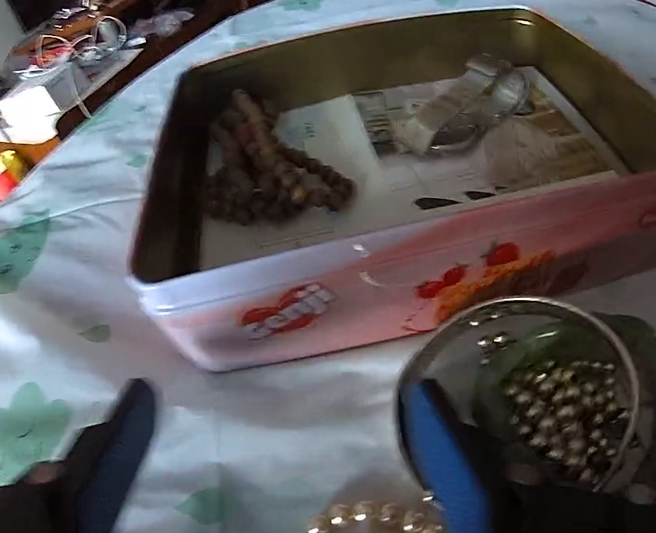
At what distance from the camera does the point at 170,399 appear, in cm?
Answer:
13.0
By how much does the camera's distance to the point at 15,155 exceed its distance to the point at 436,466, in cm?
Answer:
87.1
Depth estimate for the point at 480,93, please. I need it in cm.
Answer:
18.2
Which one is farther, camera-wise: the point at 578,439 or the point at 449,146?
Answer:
point at 449,146
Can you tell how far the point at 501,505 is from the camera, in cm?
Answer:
6.4
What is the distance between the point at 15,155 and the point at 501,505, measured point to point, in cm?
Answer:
131.4
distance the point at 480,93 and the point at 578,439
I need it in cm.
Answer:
15.3
